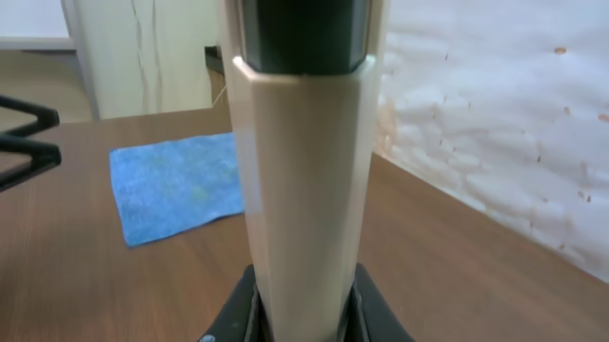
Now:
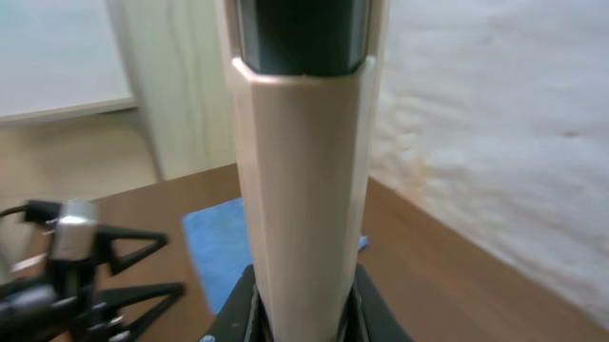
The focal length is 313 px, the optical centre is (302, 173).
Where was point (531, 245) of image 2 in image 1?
[505, 187]
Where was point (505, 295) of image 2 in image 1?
[477, 238]
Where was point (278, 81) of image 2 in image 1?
moved
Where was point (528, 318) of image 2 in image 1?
[502, 259]
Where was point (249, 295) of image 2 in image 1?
on the gripper
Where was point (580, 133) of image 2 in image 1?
[571, 48]
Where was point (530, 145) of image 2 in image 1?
[513, 71]
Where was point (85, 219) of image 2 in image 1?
out of view
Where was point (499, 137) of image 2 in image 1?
[479, 66]
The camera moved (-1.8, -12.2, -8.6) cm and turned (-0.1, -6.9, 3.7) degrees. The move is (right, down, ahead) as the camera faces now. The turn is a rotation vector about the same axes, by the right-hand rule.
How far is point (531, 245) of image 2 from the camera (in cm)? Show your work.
In image 1: (505, 187)
Lens distortion: small
Corrected for the turn = (505, 187) rotated by (0.1, 6.9, -3.7) degrees = (564, 172)
Disparity in y = 172 - 245 = -73 px
Pixels from centre = 172 - 173 = -1 px
Depth = (focal length * move down - pixels from centre * move ahead) / disparity = (313 * (-12.2) - (-1) * (-8.6)) / (-73) = (-3818.6 - 8.6) / (-73) = -3827.2 / (-73) = 52.4 cm
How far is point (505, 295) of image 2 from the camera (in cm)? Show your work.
In image 1: (477, 238)
Lens distortion: small
Corrected for the turn = (477, 238) rotated by (0.1, 6.9, -3.7) degrees = (535, 229)
Disparity in y = 229 - 295 = -66 px
Pixels from centre = 229 - 173 = 56 px
Depth = (focal length * move down - pixels from centre * move ahead) / disparity = (313 * (-12.2) - 56 * (-8.6)) / (-66) = (-3818.6 - (-481.6)) / (-66) = -3337 / (-66) = 50.6 cm
